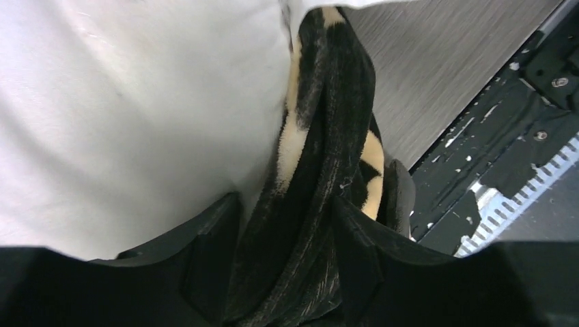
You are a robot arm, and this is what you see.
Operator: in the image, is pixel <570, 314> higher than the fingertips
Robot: no
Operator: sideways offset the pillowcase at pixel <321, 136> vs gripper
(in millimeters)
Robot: 18 to the right
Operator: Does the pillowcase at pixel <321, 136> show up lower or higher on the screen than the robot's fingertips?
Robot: higher
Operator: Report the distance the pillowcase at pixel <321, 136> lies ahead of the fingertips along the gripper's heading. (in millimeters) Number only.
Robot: 19
